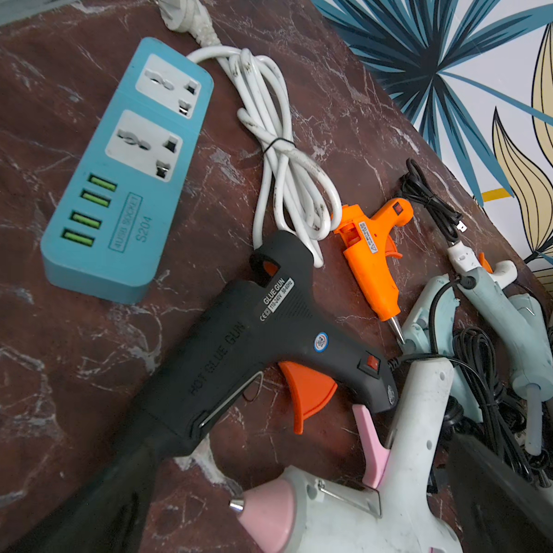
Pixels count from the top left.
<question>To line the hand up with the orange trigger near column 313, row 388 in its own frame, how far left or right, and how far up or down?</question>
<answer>Right: 0.007 m / down: 0.068 m.</answer>
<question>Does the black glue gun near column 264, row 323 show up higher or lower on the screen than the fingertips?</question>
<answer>Higher.</answer>
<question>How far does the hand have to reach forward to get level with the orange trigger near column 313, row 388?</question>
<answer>Approximately 0.089 m.</answer>
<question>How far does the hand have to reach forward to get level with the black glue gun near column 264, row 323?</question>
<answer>Approximately 0.087 m.</answer>
